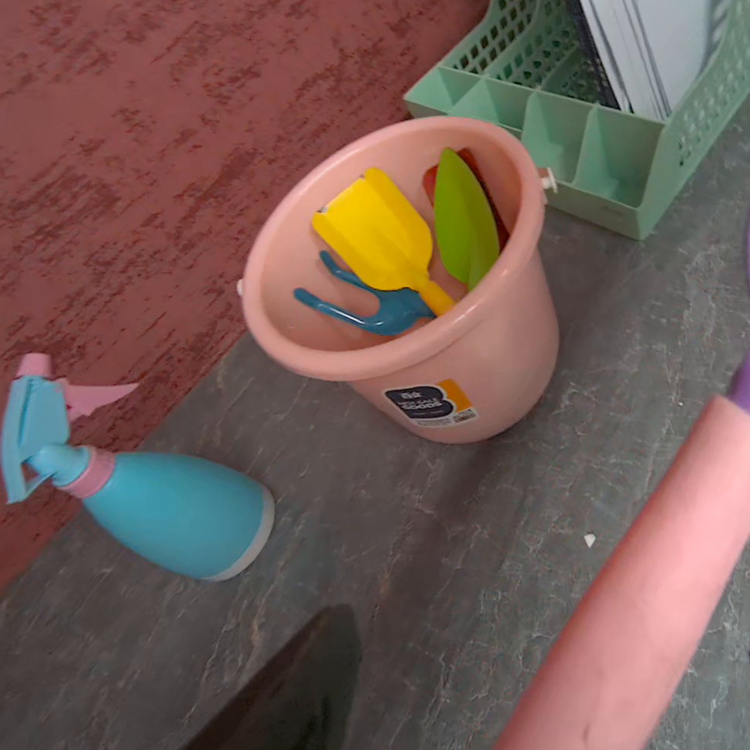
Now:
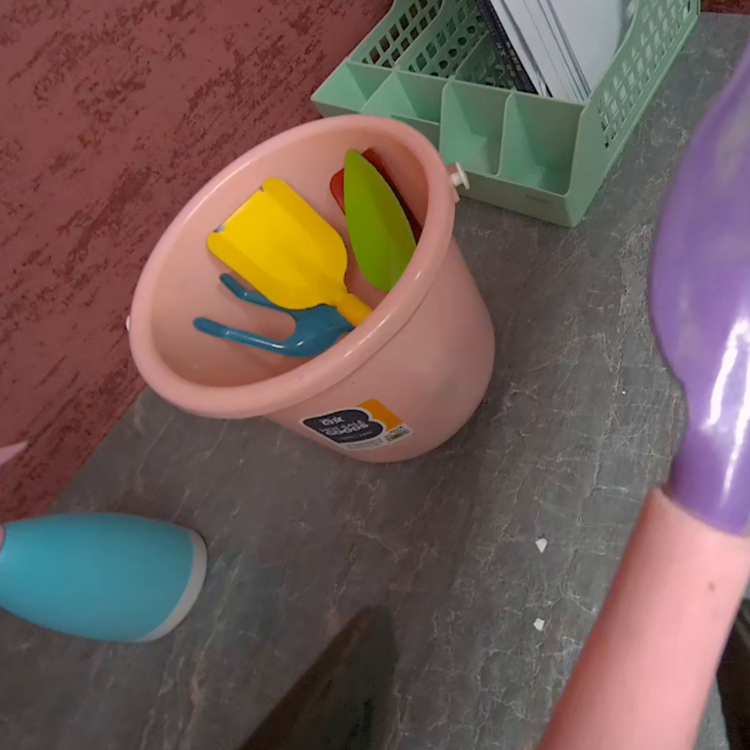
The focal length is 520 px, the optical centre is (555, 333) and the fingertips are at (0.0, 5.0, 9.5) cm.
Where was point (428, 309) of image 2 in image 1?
[509, 300]
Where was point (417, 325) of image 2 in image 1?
[498, 314]
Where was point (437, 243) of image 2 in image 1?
[528, 238]
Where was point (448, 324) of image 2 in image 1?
[520, 318]
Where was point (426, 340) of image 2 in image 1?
[501, 330]
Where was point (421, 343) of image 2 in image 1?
[496, 332]
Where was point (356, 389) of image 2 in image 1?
[437, 367]
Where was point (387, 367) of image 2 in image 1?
[466, 351]
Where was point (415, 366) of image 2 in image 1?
[487, 353]
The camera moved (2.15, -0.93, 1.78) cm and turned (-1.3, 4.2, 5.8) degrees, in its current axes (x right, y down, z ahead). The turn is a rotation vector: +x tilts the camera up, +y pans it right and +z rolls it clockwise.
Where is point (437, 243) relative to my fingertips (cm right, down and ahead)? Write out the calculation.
Match in image 1: (528, 238)
Lens distortion: small
Without the rotation = (528, 238) rotated by (1.3, -4.2, -5.8) degrees = (479, 230)
Disparity in x = 479 - 437 = 42 px
Pixels from centre = 479 - 555 = -76 px
Depth = (focal length · move right - pixels from centre · move ahead) / disparity = (520 · 2.15 - (-76) · 1.78) / 42 = (1118 - (-135.28)) / 42 = 1253.28 / 42 = 29.8 cm
Right of the camera ≈ -6.8 cm
Down from the camera ≈ -4.8 cm
From the fingertips = (right, down, depth) - fingertips = (-6.8, -4.8, 29.8) - (0.0, 5.0, 9.5) = (-6.8, -9.8, 20.3) cm
Between the fingers? no
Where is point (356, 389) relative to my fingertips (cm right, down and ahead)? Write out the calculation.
Match in image 1: (437, 367)
Lens distortion: small
Without the rotation = (437, 367) rotated by (1.3, -4.2, -5.8) degrees = (400, 370)
Disparity in x = 400 - 356 = 44 px
Pixels from centre = 400 - 555 = -155 px
Depth = (focal length · move right - pixels from centre · move ahead) / disparity = (520 · 2.15 - (-155) · 1.78) / 44 = (1118 - (-275.9)) / 44 = 1393.9 / 44 = 31.7 cm
Right of the camera ≈ -12.1 cm
Down from the camera ≈ 3.2 cm
From the fingertips = (right, down, depth) - fingertips = (-12.1, 3.2, 31.7) - (0.0, 5.0, 9.5) = (-12.1, -1.8, 22.2) cm
Between the fingers? no
